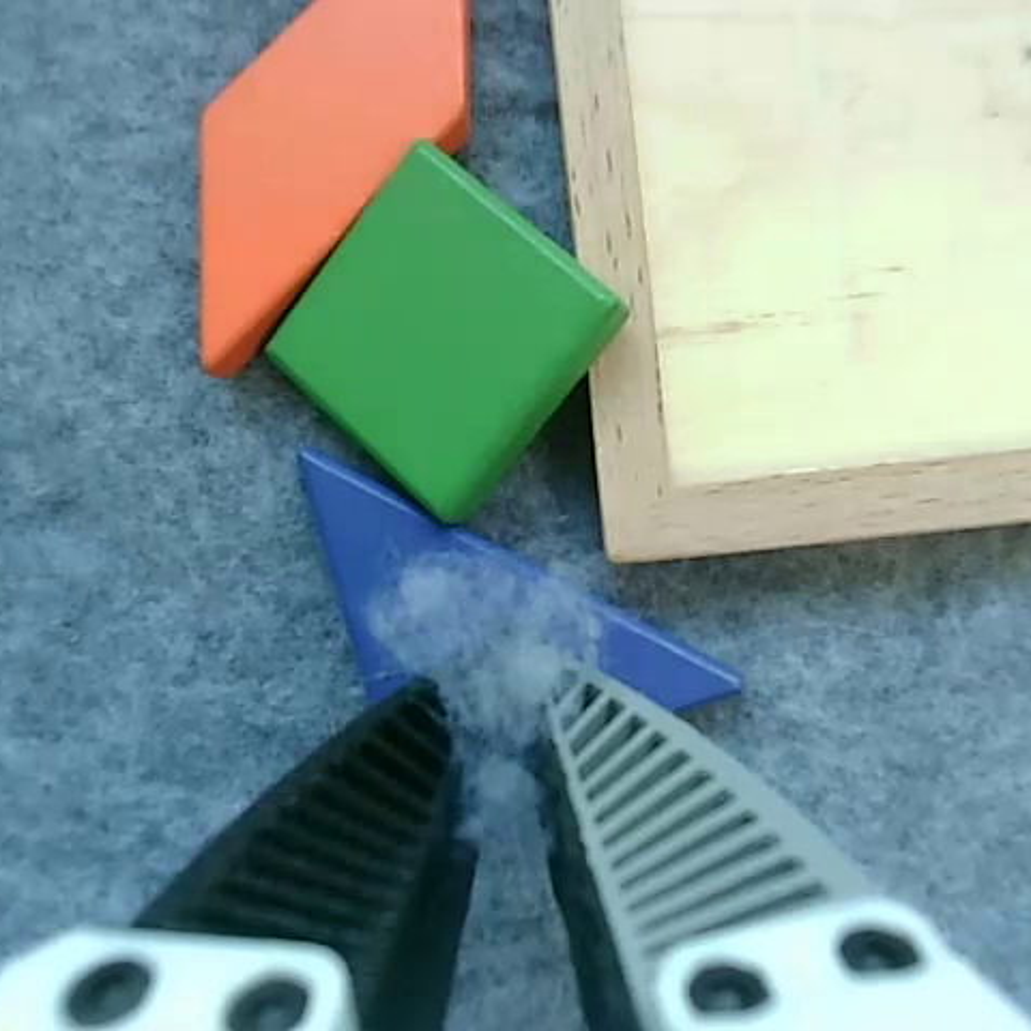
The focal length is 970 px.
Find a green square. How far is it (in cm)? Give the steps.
Position in the image: (447, 327)
Edges: (360, 439), (527, 223)
Apparent span = sqrt((527 - 360)^2 + (439 - 223)^2) = 273 px
Actual span ≈ 3.4 cm
Distance from the camera = focal length * actual span / apparent span = 970 * 3.4 / 273 = 12.1 cm
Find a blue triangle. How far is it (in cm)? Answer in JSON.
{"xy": [376, 531], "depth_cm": 12.4}
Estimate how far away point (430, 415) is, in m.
0.119
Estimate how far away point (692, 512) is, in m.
0.122
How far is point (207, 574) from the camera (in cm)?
13.2
